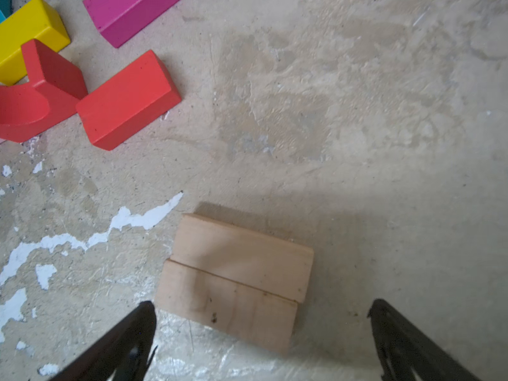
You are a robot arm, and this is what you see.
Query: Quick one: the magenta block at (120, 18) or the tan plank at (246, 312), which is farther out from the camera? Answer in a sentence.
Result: Between the magenta block at (120, 18) and the tan plank at (246, 312), the one that lies farther from the camera is the magenta block.
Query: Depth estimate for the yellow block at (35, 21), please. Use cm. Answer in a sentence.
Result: Seen from the camera, the yellow block at (35, 21) lies at a depth of 15.2 cm.
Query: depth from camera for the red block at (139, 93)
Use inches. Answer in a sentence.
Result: The camera sees the red block at (139, 93) at a depth of 5.2 in.
